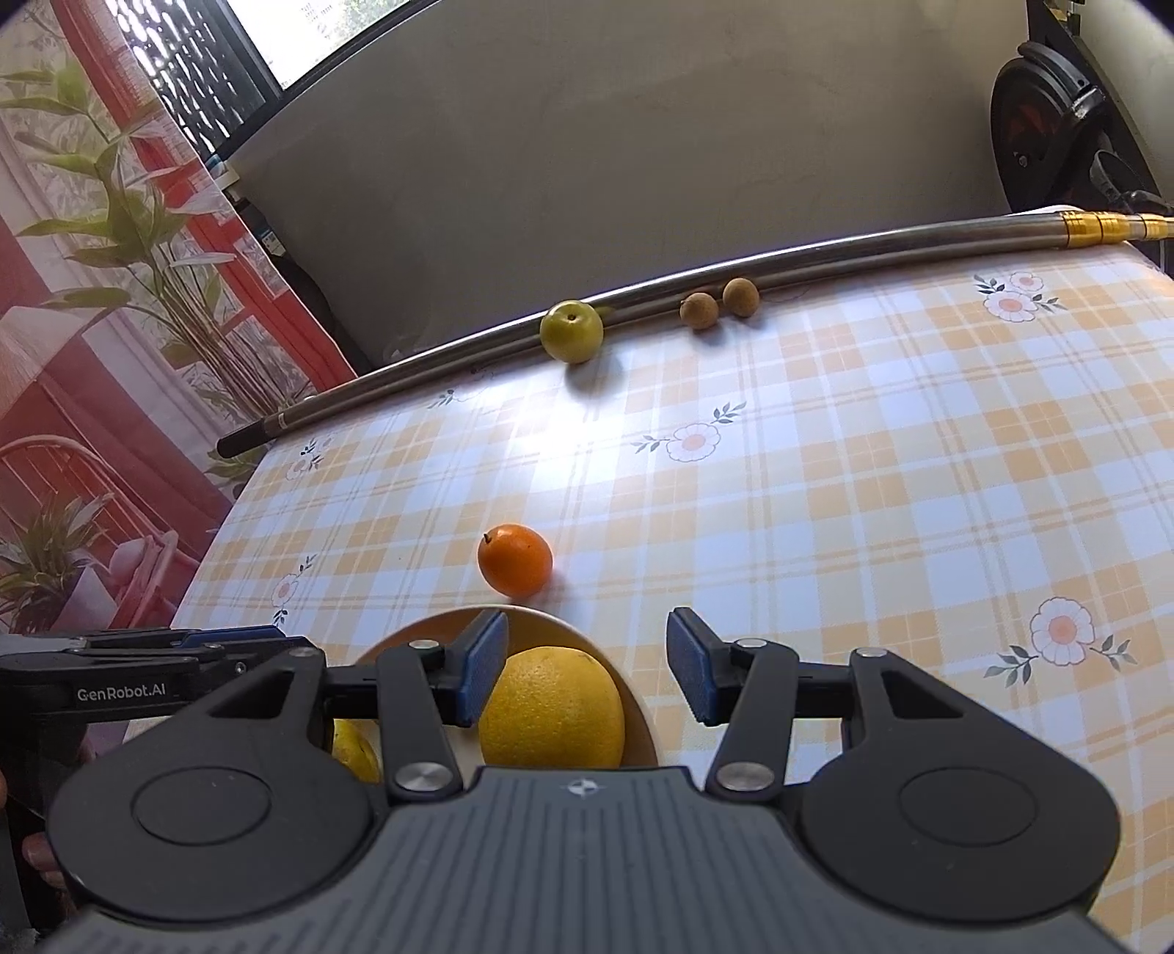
Q1. will need to grip the orange at (515, 561), how wide is it
No need to be exact.
A1. 4 cm

Q2. If I drew a straight line from the long metal pole at (1012, 227) to the yellow-green fruit at (572, 326), how long would it be? No need to be exact.
A2. 36 cm

Q3. What gripper opening do I need for the yellow-green fruit at (572, 326)? No need to be exact.
A3. 5 cm

